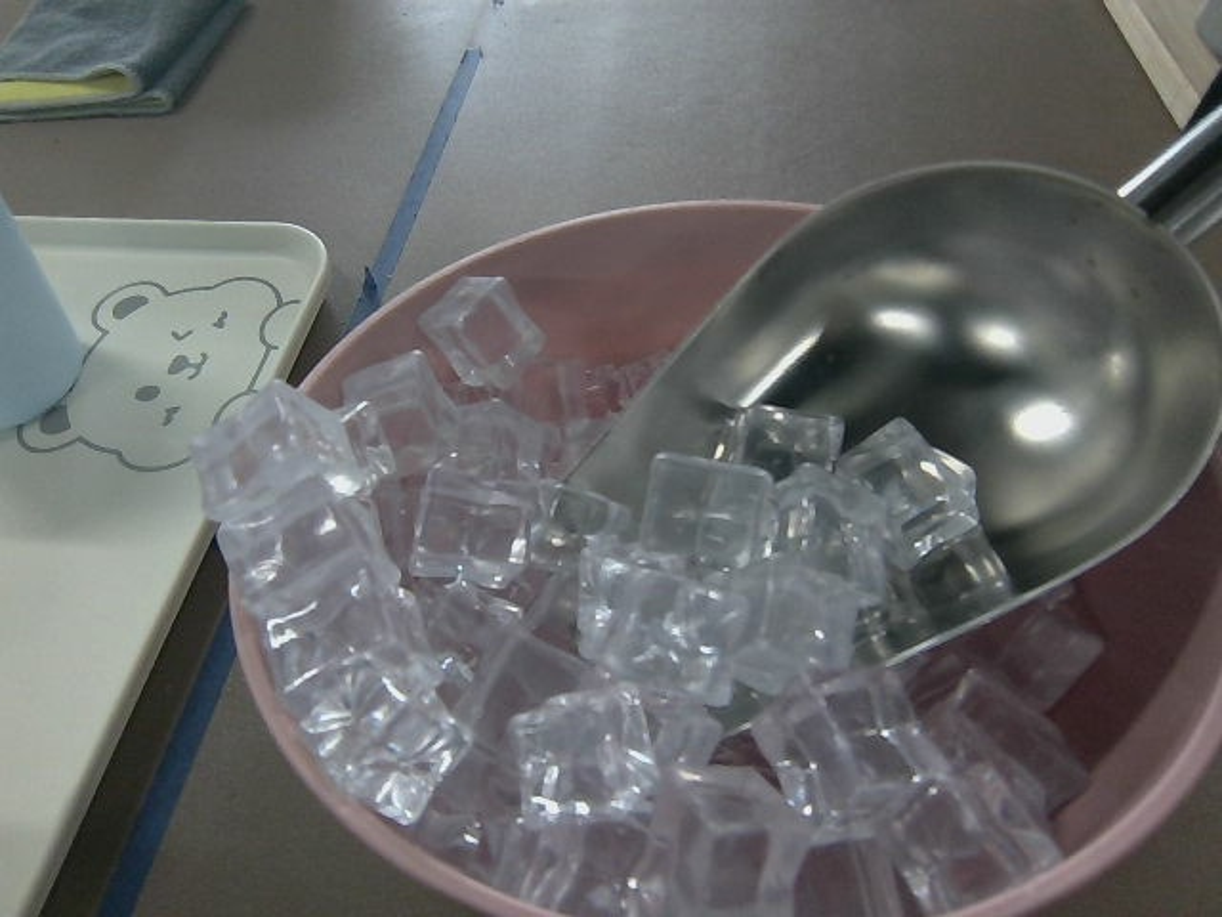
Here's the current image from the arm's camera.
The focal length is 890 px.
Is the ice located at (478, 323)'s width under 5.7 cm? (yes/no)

yes

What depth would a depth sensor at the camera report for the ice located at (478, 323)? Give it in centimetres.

24.0 cm

